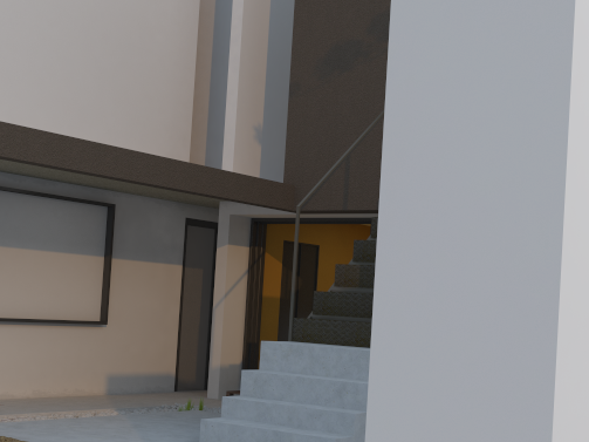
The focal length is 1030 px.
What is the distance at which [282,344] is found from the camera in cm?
757

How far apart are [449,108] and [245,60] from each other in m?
9.49

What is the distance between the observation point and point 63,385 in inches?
423

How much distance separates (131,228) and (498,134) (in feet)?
31.0

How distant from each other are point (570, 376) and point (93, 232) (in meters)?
9.21

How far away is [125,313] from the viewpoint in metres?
11.4

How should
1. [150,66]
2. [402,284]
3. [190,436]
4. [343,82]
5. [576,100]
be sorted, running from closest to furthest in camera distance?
[576,100]
[402,284]
[190,436]
[343,82]
[150,66]

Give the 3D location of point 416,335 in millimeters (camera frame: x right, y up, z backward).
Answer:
(287, -271, -2417)

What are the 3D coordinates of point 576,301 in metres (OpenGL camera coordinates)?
(0.63, -0.18, -2.28)

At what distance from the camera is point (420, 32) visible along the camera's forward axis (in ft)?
8.21

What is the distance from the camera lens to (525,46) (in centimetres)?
232

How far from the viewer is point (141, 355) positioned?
11.6 metres

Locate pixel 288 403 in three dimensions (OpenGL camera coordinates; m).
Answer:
(-0.04, -1.26, -7.07)

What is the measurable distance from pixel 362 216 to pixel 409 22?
26.9 feet

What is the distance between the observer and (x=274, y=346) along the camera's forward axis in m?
7.62

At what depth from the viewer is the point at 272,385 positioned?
24.1ft

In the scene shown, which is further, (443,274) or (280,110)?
(280,110)

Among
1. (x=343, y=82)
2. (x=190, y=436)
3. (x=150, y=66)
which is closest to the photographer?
(x=190, y=436)

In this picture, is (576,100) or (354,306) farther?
(354,306)

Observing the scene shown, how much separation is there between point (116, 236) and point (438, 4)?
9.16 m

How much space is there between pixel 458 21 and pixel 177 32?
9.94m

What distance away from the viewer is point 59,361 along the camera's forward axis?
10710mm

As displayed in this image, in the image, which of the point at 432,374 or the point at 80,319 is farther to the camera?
the point at 80,319
